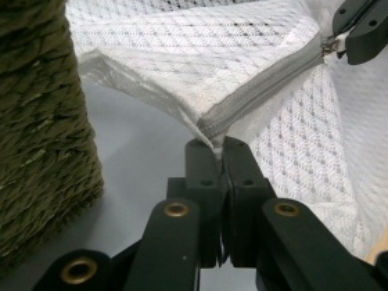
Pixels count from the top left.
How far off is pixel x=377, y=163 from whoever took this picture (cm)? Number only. 19.7
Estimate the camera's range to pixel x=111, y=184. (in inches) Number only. 5.8
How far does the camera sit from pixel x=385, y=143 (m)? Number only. 0.206
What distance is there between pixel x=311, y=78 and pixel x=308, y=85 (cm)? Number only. 0.5
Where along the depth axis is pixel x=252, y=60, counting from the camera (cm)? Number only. 13.1
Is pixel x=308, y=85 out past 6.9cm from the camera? Yes
